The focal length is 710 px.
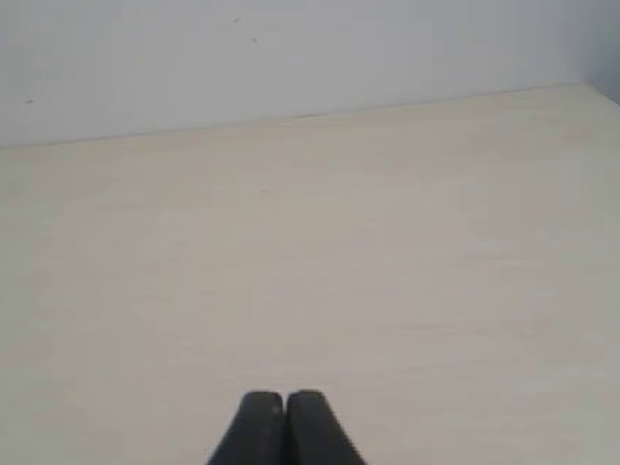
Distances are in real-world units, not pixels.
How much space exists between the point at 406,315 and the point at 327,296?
51 millimetres

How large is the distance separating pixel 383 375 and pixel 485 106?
393 mm

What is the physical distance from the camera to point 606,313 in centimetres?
43.0

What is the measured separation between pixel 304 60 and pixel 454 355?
0.36 meters

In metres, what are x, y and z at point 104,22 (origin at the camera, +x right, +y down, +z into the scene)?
(-0.180, -0.183, 0.616)

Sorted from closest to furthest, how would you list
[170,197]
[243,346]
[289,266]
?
1. [243,346]
2. [289,266]
3. [170,197]

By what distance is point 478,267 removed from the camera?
0.47 m

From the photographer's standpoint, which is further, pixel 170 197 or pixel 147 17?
pixel 147 17

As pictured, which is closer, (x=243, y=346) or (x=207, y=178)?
(x=243, y=346)

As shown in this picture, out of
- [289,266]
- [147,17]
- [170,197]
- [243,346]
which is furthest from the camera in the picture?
[147,17]

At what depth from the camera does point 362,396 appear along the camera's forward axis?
373mm

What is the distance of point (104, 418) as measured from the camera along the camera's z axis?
0.36 metres

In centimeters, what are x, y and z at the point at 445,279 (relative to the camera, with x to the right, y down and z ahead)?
(8.8, 3.0, 46.2)

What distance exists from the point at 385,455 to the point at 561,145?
0.38 m

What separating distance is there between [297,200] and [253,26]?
0.19 meters

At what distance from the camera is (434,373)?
1.272ft

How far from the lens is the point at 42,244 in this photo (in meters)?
0.51

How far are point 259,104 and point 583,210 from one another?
311 mm

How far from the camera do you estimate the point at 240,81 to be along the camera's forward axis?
2.191ft

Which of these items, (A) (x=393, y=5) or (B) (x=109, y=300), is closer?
(B) (x=109, y=300)

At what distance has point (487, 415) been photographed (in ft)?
1.19

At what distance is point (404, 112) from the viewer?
695mm

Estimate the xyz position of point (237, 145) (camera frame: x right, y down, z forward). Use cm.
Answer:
(-6.6, -7.9, 64.3)
